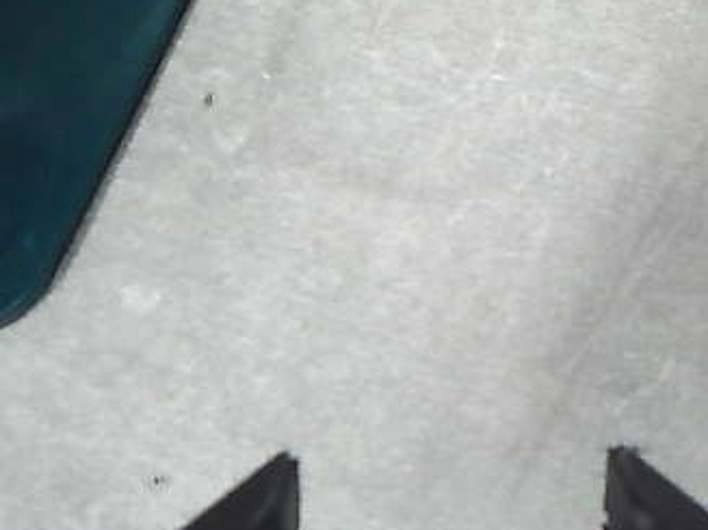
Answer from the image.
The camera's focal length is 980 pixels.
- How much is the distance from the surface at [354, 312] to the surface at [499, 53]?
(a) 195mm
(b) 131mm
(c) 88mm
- (c) 88mm
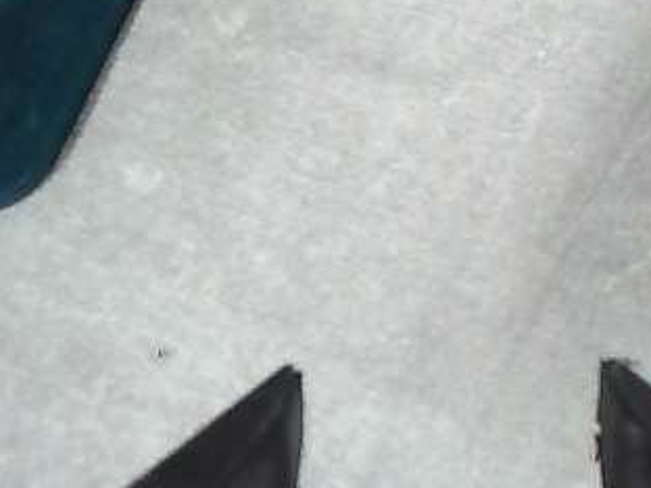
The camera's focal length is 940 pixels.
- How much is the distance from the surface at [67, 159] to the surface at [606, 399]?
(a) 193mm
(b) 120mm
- (a) 193mm
